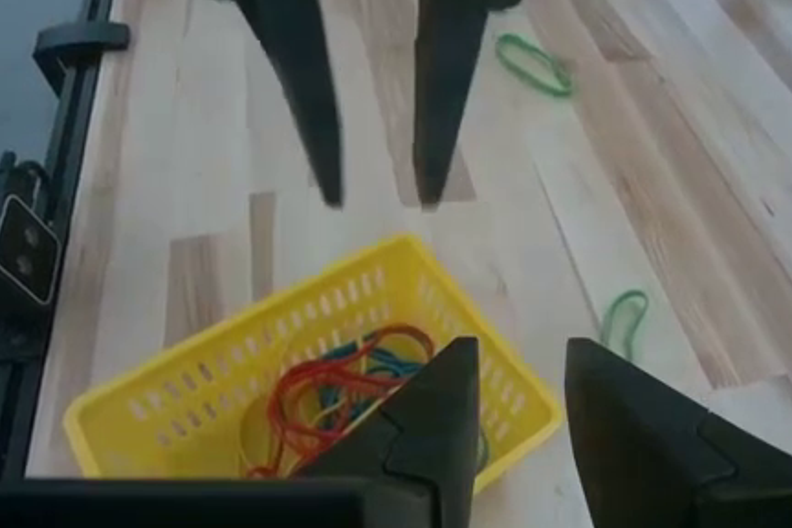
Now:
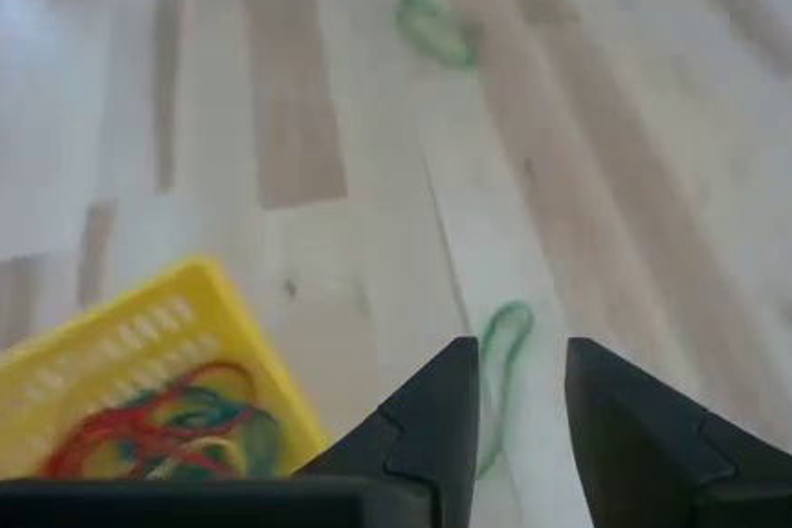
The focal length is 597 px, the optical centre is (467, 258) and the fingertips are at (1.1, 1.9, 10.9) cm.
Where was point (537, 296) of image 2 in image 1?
[647, 286]
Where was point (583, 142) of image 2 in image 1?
[668, 164]
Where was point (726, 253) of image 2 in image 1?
out of view
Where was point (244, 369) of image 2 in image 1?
[419, 332]
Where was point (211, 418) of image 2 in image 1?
[395, 372]
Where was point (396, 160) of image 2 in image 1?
[514, 171]
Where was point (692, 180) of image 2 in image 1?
[759, 200]
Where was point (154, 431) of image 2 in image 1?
[355, 379]
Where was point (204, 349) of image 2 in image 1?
[389, 312]
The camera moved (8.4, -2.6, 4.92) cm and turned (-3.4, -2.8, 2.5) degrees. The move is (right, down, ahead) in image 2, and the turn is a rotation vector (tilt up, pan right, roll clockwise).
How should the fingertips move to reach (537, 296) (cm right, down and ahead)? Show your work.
Same point in image 1: (647, 286)
Lens distortion: small
Corrected for the turn = (647, 286) rotated by (3.4, 2.8, -2.5) degrees = (679, 242)
Shift in x = 679 - 537 = 142 px
Pixels from centre = 679 - 467 = 212 px
Depth = (focal length * move right - pixels from centre * move ahead) / shift = (597 * 8.4 - 212 * 4.92) / 142 = (5014.8 - 1043.04) / 142 = 3971.76 / 142 = 28.0 cm
Right of the camera = (x - centre x) * depth / focal length = (537 - 467) * 28.0 / 597 = 3.3 cm
Down from the camera = (y - centre y) * depth / focal length = (296 - 258) * 28.0 / 597 = 1.8 cm
Offset = (right, down, depth) - fingertips = (3.3, 1.8, 28.0) - (1.1, 1.9, 10.9) = (2.2, -0.1, 17.1) cm
Between the fingers? no
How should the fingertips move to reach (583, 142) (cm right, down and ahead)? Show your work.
Same point in image 1: (668, 164)
Lens distortion: small
Corrected for the turn = (668, 164) rotated by (3.4, 2.8, -2.5) degrees = (698, 116)
Shift in x = 698 - 583 = 115 px
Pixels from centre = 698 - 467 = 231 px
Depth = (focal length * move right - pixels from centre * move ahead) / shift = (597 * 8.4 - 231 * 4.92) / 115 = (5014.8 - 1136.52) / 115 = 3878.28 / 115 = 33.7 cm
Right of the camera = (x - centre x) * depth / focal length = (583 - 467) * 33.7 / 597 = 6.5 cm
Down from the camera = (y - centre y) * depth / focal length = (142 - 258) * 33.7 / 597 = -6.5 cm
Offset = (right, down, depth) - fingertips = (6.5, -6.5, 33.7) - (1.1, 1.9, 10.9) = (5.4, -8.4, 22.8) cm
Between the fingers? no
